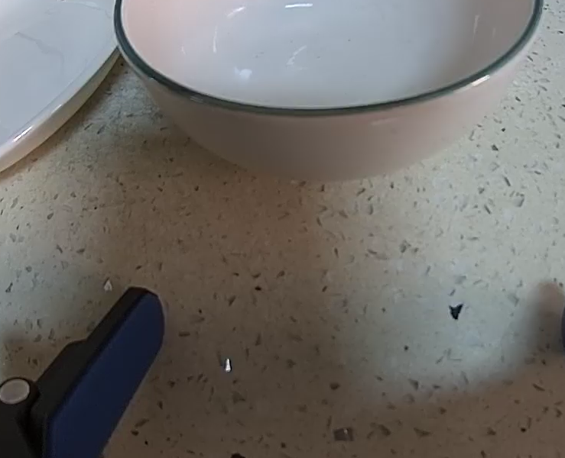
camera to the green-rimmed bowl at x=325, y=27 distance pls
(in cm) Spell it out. Fourteen centimetres.
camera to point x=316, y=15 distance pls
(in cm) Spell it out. Fourteen centimetres.
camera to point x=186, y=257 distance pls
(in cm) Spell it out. Thirteen centimetres.
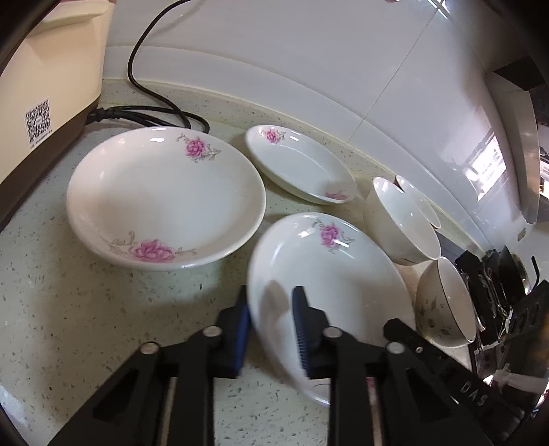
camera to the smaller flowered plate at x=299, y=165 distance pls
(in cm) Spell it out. Twenty-seven centimetres.
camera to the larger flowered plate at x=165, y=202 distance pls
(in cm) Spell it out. Fourteen centimetres.
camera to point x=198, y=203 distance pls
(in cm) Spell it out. Sixteen centimetres.
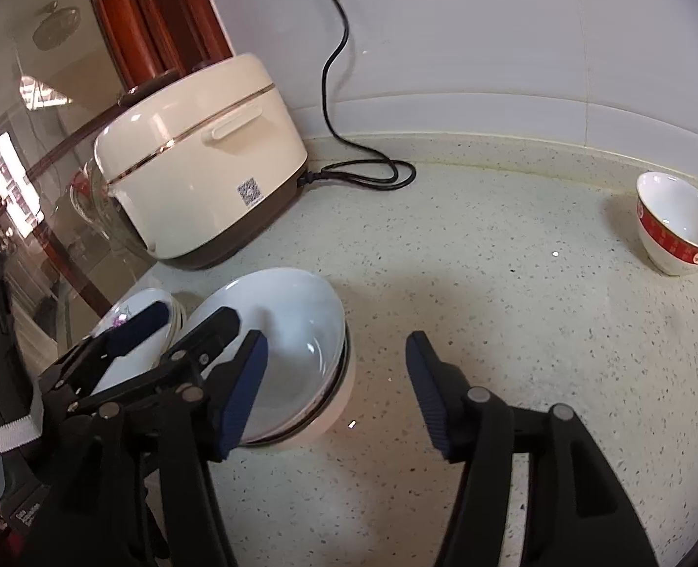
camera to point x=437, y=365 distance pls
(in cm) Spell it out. Nine centimetres.
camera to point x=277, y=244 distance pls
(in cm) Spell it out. Thirty-four centimetres.
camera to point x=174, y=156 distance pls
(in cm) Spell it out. Twenty-four centimetres.
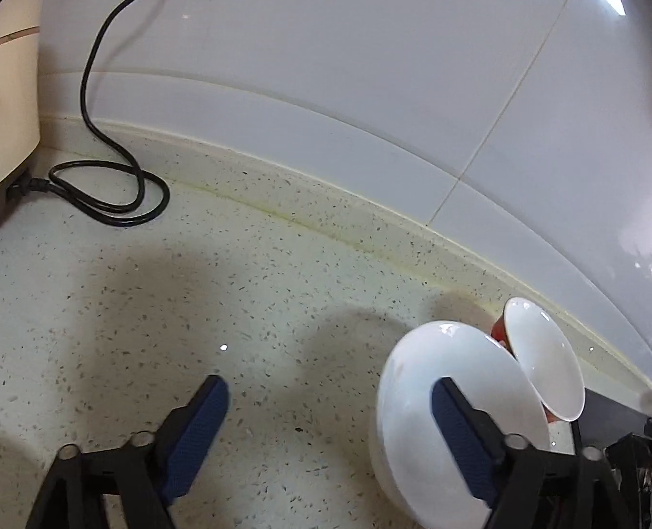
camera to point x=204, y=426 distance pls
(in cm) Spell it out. Eight centimetres.
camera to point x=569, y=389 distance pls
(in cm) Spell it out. Sixteen centimetres.
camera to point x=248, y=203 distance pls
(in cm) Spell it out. Twenty-five centimetres.
